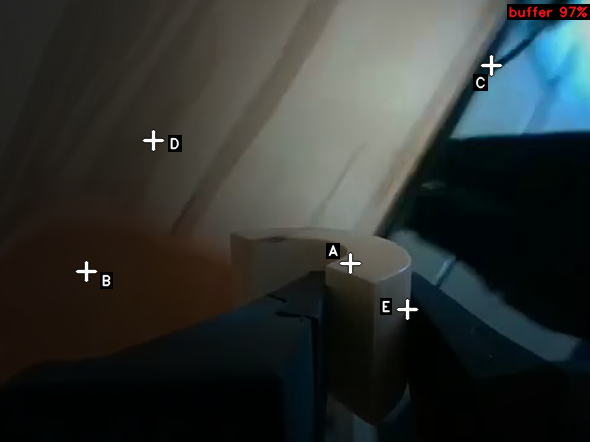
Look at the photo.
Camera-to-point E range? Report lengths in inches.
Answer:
3.4 inches
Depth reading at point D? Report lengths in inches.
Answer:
7.9 inches
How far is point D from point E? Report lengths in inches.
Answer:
6.2 inches
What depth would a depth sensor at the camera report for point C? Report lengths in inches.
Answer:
12.4 inches
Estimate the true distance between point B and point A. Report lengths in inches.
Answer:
6.3 inches
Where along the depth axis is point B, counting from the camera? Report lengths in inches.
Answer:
8.0 inches
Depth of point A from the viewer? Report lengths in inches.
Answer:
3.6 inches
